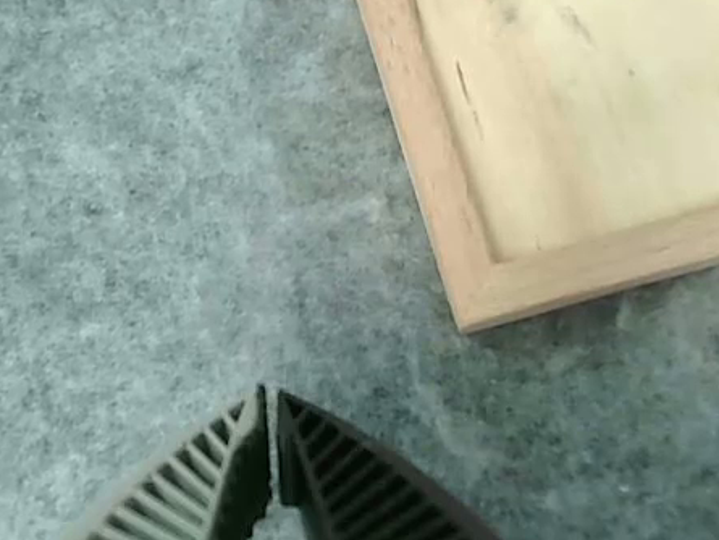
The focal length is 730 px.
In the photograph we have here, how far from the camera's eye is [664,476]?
14.0 centimetres

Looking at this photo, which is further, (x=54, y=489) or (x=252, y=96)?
(x=252, y=96)

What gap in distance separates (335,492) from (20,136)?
4.78 inches

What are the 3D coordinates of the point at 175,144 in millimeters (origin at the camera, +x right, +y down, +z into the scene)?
(-42, -28, 168)

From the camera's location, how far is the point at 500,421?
5.70 inches

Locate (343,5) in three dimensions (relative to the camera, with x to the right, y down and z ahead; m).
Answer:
(-0.004, -0.061, 0.173)

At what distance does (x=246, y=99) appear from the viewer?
169 millimetres

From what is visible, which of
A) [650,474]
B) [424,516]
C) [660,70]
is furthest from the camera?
[660,70]

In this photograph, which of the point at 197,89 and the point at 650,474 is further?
the point at 197,89

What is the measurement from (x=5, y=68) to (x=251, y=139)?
64 mm

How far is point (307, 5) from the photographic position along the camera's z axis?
0.572 ft

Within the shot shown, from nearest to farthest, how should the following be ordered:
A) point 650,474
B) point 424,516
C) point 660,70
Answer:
point 424,516 → point 650,474 → point 660,70

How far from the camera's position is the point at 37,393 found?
0.155 meters

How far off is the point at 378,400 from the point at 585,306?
1.82 inches

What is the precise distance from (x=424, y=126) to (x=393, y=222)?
0.82 inches

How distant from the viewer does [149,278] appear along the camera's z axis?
16.0 cm

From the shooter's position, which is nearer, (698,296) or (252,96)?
(698,296)

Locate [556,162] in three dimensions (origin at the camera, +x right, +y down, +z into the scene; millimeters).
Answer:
(41, -22, 156)

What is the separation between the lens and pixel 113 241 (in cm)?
16.3

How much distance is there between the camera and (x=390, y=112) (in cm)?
16.5

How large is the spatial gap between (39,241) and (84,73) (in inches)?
1.65

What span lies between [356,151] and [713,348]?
0.084 m

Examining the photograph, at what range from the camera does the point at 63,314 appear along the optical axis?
0.524 ft
